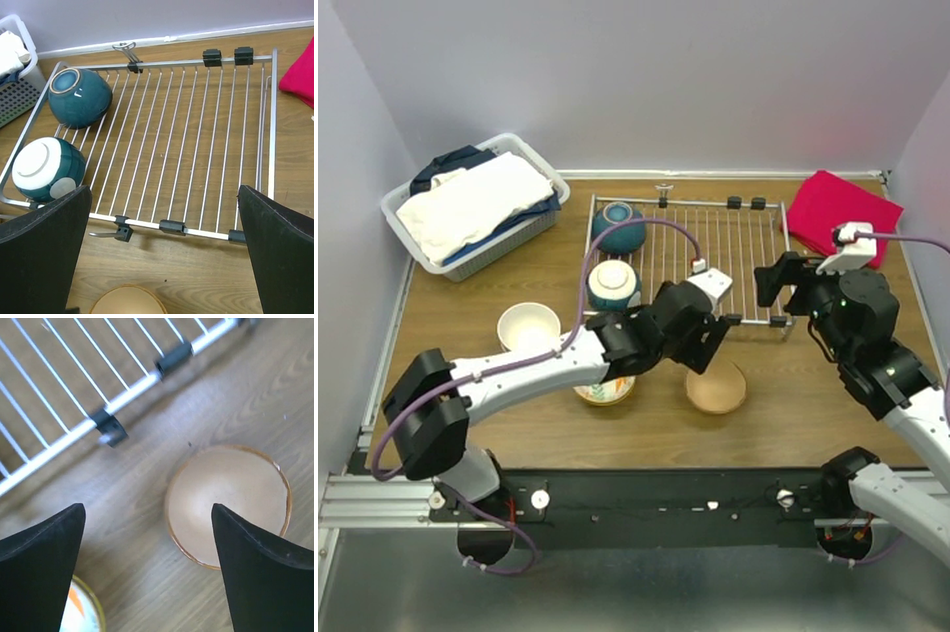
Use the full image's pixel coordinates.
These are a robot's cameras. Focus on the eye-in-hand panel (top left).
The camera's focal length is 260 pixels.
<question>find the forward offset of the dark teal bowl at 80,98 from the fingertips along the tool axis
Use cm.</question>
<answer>28.8 centimeters</answer>
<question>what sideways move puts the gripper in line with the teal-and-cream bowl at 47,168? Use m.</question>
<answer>0.183 meters left</answer>
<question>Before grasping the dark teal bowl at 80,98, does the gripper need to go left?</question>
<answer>yep</answer>
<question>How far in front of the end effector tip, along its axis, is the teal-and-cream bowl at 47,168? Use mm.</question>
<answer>157 millimeters</answer>
